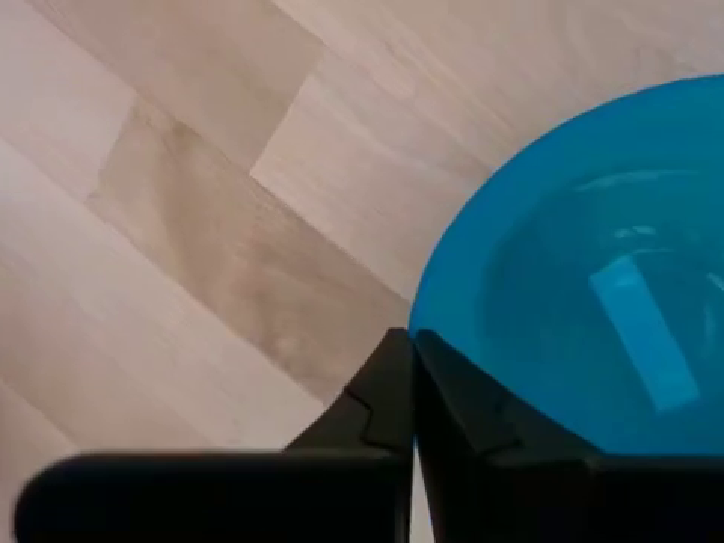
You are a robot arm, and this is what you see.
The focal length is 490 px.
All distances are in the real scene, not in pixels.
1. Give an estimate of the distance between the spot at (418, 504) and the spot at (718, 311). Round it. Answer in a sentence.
In the real scene, the spot at (418, 504) and the spot at (718, 311) are separated by 11 cm, point to point.
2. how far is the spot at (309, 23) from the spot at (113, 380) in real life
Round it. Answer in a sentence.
A straight line from the spot at (113, 380) to the spot at (309, 23) would be 15 cm long.
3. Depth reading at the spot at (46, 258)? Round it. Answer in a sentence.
The range from the camera to the spot at (46, 258) is 19 cm.
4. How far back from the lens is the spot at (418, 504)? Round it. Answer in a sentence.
The camera is separated from the spot at (418, 504) by 16 cm.
